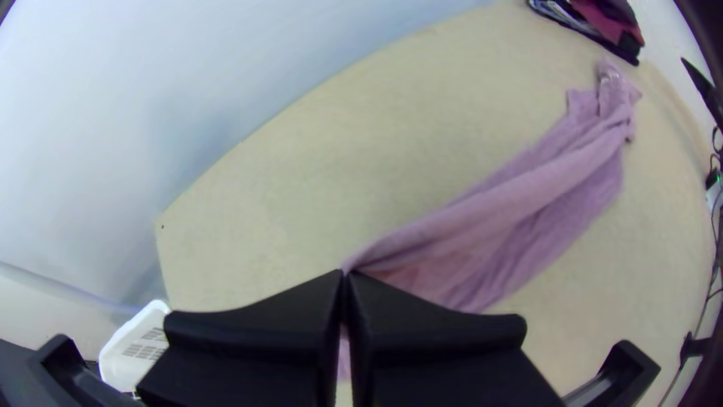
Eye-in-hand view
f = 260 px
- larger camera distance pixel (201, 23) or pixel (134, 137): pixel (134, 137)
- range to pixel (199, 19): 0.24 m
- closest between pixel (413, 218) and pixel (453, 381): pixel (453, 381)
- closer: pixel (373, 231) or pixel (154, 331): pixel (373, 231)
